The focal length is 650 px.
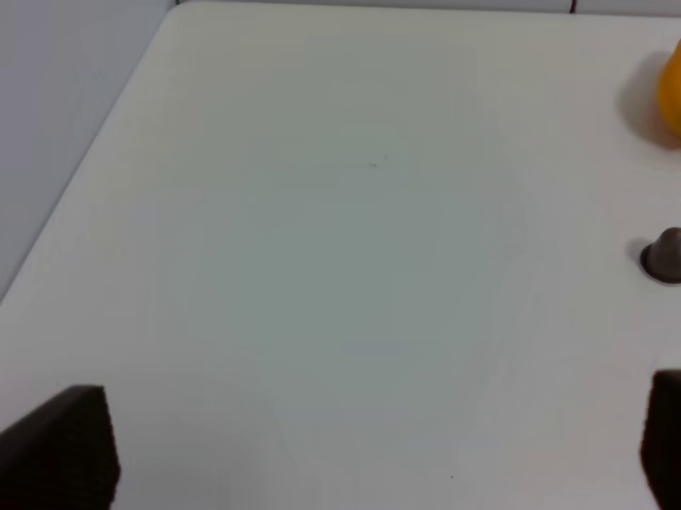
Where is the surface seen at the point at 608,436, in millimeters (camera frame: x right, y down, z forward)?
(142, 98, 346)

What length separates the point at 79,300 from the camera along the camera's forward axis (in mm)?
422

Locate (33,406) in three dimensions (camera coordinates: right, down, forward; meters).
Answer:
(-0.174, 0.089, 0.373)

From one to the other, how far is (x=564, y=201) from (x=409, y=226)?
0.113 m

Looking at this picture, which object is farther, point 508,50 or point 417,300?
point 508,50

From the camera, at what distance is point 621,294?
1.331ft

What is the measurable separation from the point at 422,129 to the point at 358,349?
0.213 m

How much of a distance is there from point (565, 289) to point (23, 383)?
33.3cm

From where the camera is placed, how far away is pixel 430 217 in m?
0.456

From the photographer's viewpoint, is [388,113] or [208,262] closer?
[208,262]

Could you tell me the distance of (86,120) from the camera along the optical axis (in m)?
0.518

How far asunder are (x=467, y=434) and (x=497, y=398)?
28 millimetres

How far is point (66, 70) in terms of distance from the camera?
0.490 meters

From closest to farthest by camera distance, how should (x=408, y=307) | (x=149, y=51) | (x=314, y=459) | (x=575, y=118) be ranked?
(x=314, y=459) → (x=408, y=307) → (x=575, y=118) → (x=149, y=51)

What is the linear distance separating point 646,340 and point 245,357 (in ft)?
0.777

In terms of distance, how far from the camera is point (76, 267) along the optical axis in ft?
1.447

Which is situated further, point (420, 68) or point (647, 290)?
point (420, 68)

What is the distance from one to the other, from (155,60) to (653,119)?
1.418 ft

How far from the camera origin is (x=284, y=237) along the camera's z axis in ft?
1.476

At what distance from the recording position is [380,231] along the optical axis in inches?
17.73

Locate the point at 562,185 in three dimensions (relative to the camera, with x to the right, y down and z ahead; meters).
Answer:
(0.162, -0.048, 0.472)

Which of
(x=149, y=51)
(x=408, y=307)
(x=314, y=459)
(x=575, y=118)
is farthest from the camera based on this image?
(x=149, y=51)

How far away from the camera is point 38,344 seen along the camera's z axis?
401 millimetres
